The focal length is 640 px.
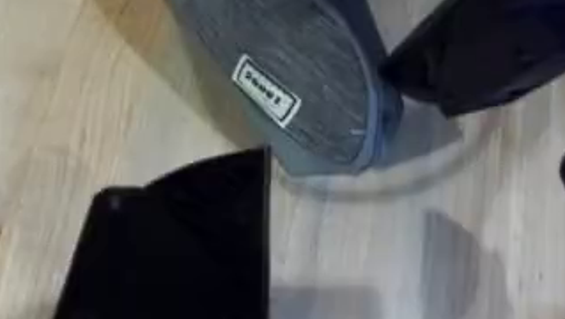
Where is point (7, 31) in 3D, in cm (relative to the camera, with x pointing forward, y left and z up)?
(34.7, 15.0, 7.0)

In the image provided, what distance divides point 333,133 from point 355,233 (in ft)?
0.204

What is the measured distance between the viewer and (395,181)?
0.351 m

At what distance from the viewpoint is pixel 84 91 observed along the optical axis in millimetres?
343

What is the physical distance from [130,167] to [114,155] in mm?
11

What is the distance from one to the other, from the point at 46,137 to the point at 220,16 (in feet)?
0.368

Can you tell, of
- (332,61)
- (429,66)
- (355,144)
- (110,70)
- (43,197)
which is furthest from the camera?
(110,70)

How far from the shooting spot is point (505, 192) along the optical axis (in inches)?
14.08

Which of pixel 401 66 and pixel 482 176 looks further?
pixel 482 176

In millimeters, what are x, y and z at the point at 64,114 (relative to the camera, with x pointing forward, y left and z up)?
(338, 115, 24)

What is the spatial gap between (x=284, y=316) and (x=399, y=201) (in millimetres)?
86

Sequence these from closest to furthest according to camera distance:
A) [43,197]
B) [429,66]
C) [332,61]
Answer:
[429,66], [332,61], [43,197]

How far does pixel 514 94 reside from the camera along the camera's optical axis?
0.235 metres

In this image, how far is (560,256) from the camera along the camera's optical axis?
351mm

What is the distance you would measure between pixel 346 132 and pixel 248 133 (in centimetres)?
6.6

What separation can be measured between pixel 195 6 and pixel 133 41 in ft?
0.180

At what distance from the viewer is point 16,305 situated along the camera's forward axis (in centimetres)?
31.1

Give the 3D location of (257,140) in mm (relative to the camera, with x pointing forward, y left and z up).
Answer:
(348, 13, 10)

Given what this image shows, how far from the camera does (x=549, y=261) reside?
0.350 meters

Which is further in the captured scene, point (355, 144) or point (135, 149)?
point (135, 149)

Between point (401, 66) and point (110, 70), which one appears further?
point (110, 70)

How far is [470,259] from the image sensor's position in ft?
1.131

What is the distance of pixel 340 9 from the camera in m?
0.282
